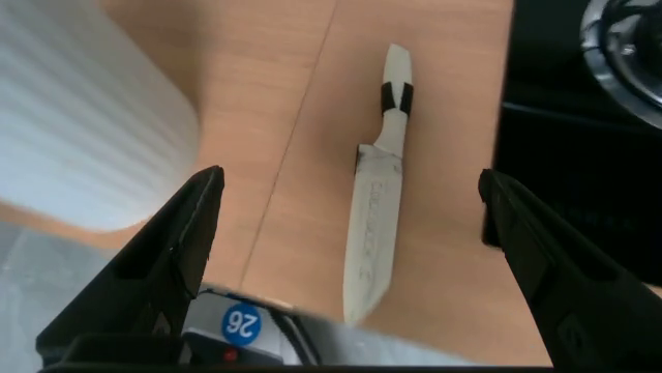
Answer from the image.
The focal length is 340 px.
[INFO] Euclidean distance the knife near (378, 207) to the holder near (84, 123) (inches): 9
[INFO] Euclidean distance the surface at (181, 164) to the surface at (447, 120) (inches): 10
[INFO] Euclidean distance the surface at (220, 151) to the surface at (286, 69) (inches): 4
[INFO] Euclidean distance the surface at (36, 104) to the surface at (464, 82) (inches): 13
[INFO] sensor-to-surface at (36, 104) distance (inches): 7
